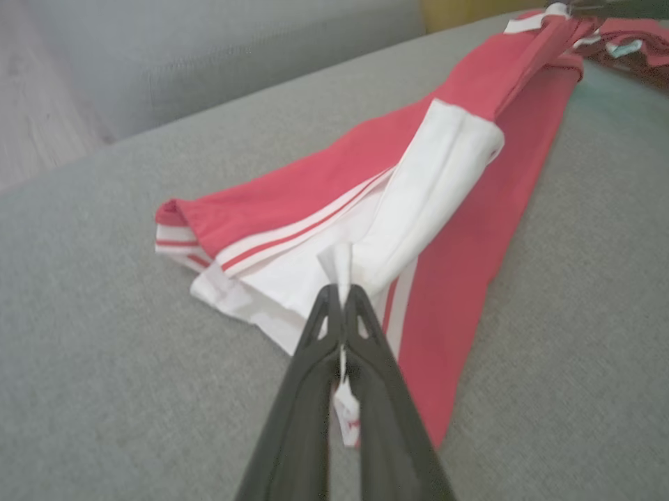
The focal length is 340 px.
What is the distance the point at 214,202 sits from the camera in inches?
8.64

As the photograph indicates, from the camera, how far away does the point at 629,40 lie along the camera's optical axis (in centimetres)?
35.5

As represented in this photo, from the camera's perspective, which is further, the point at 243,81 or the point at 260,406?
the point at 243,81

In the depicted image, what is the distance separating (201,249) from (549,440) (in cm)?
21.2

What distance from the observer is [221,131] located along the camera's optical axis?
29.5cm

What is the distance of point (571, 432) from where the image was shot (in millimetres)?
160

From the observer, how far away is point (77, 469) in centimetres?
14.4

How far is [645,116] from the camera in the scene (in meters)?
0.331

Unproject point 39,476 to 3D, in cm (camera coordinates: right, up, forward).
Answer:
(-13.2, -10.1, 14.2)

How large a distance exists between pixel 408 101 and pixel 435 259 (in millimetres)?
182

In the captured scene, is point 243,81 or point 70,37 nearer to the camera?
point 243,81

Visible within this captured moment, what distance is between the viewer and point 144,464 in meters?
0.146

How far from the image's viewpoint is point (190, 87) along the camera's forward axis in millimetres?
454

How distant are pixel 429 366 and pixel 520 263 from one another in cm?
9.7

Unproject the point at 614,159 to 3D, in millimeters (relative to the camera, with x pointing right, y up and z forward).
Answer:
(239, 78, 283)

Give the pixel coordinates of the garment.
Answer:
(423, 188)

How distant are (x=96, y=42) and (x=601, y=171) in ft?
2.063
